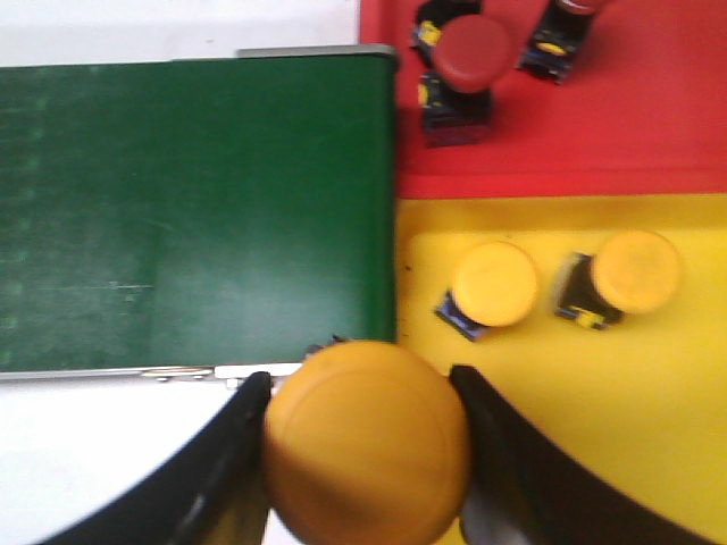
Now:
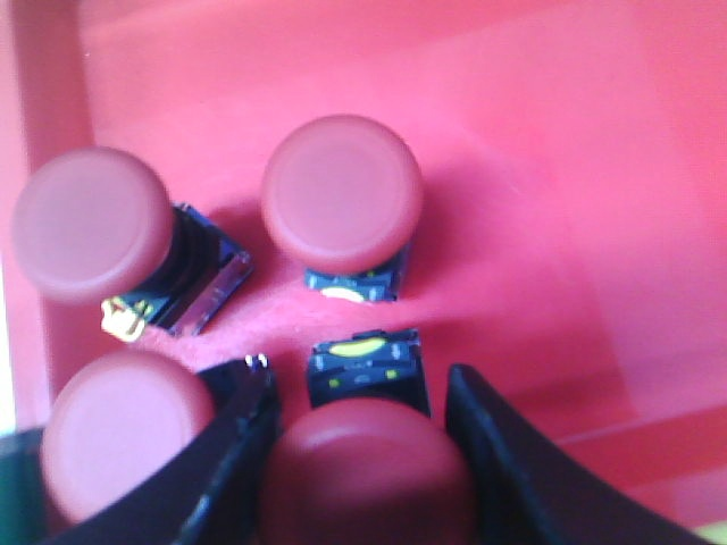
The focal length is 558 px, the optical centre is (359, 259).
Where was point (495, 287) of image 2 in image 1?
[609, 90]
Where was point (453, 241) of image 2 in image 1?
[589, 61]
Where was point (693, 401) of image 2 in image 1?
[708, 165]
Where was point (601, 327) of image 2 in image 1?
[664, 120]
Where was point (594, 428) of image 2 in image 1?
[650, 168]
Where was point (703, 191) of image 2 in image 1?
out of view
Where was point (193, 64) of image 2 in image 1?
out of view
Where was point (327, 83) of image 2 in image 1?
out of view
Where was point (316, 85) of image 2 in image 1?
out of view
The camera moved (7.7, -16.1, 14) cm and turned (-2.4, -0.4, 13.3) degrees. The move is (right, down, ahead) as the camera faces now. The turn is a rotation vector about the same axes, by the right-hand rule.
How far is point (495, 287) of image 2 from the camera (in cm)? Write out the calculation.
Same point in image 1: (609, 90)
Lens distortion: small
Corrected for the turn = (609, 90) rotated by (2.4, 0.4, -13.3) degrees = (568, 9)
Parallax in y = 9 − 287 = -278 px
Pixels from centre = 9 − 259 = -250 px
Depth = (focal length × move down − pixels from centre × move ahead) ÷ parallax = (558 × (-16.1) − (-250) × 14) ÷ (-278) = (-8983.8 − (-3500)) ÷ (-278) = -5483.8 ÷ (-278) = 19.7 cm
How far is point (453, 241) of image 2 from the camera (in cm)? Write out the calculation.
Same point in image 1: (589, 61)
Lens distortion: small
Corrected for the turn = (589, 61) rotated by (2.4, 0.4, -13.3) degrees = (542, -16)
Parallax in y = -16 − 241 = -257 px
Pixels from centre = -16 − 259 = -275 px
Depth = (focal length × move down − pixels from centre × move ahead) ÷ parallax = (558 × (-16.1) − (-275) × 14) ÷ (-257) = (-8983.8 − (-3850)) ÷ (-257) = -5133.8 ÷ (-257) = 20.0 cm
